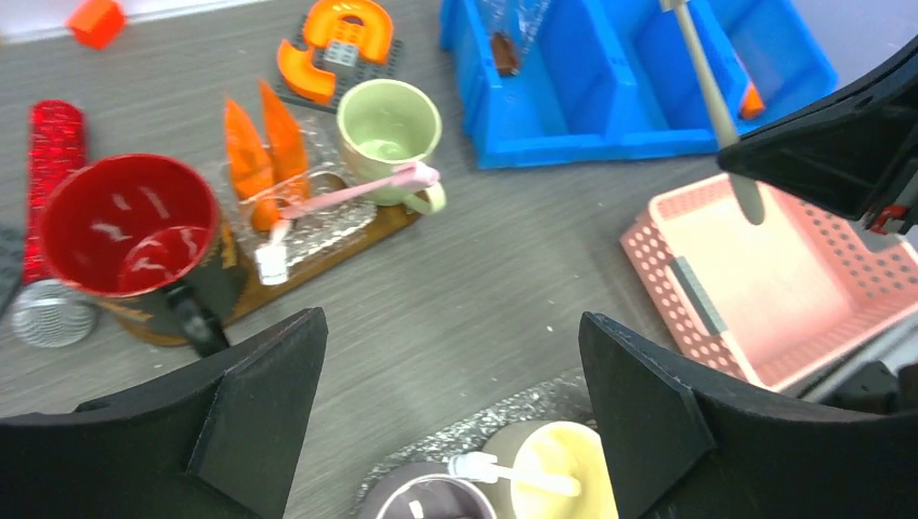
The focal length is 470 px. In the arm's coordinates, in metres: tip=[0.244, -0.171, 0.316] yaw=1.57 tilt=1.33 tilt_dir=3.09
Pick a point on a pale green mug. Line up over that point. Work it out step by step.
Pale green mug: pixel (390, 124)
Going straight down, the gripper lands at: (388, 426)
Error right in the image ≈ -0.021 m
Error up in the image ≈ 0.269 m
Image right, in the arm's axes = (cos(yaw), sin(yaw)) = (cos(1.57), sin(1.57)) = (0.001, 1.000)
Image up, in the arm's axes = (-sin(yaw), cos(yaw)) = (-1.000, 0.001)
Move = error right * image right + error up * image up = -0.021 * (0.001, 1.000) + 0.269 * (-1.000, 0.001) = (-0.269, -0.021) m
Target = tip + move = (0.244, -0.171) + (-0.269, -0.021) = (-0.025, -0.192) m
Distance to move = sqrt((-0.269)^2 + (-0.021)^2) = 0.270 m
Already lined up (within 0.02 m)? 0.270 >= 0.02, so no
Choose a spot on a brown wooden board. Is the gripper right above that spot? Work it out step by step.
Brown wooden board: pixel (393, 218)
Going straight down, the gripper lands at: (388, 426)
Error right in the image ≈ -0.010 m
Error up in the image ≈ 0.191 m
Image right, in the arm's axes = (cos(yaw), sin(yaw)) = (cos(1.57), sin(1.57)) = (0.001, 1.000)
Image up, in the arm's axes = (-sin(yaw), cos(yaw)) = (-1.000, 0.001)
Move = error right * image right + error up * image up = -0.010 * (0.001, 1.000) + 0.191 * (-1.000, 0.001) = (-0.191, -0.010) m
Target = tip + move = (0.244, -0.171) + (-0.191, -0.010) = (0.053, -0.181) m
Distance to move = sqrt((-0.191)^2 + (-0.010)^2) = 0.191 m
Lined up (within 0.02 m)? 0.191 >= 0.02, so no
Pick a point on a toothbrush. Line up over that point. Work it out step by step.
Toothbrush: pixel (744, 186)
Going straight down, the gripper lands at: (388, 426)
Error right in the image ≈ 0.208 m
Error up in the image ≈ 0.128 m
Image right, in the arm's axes = (cos(yaw), sin(yaw)) = (cos(1.57), sin(1.57)) = (0.001, 1.000)
Image up, in the arm's axes = (-sin(yaw), cos(yaw)) = (-1.000, 0.001)
Move = error right * image right + error up * image up = 0.208 * (0.001, 1.000) + 0.128 * (-1.000, 0.001) = (-0.128, 0.208) m
Target = tip + move = (0.244, -0.171) + (-0.128, 0.208) = (0.116, 0.037) m
Distance to move = sqrt((-0.128)^2 + 0.208^2) = 0.244 m
Already lined up (within 0.02 m)? 0.244 >= 0.02, so no
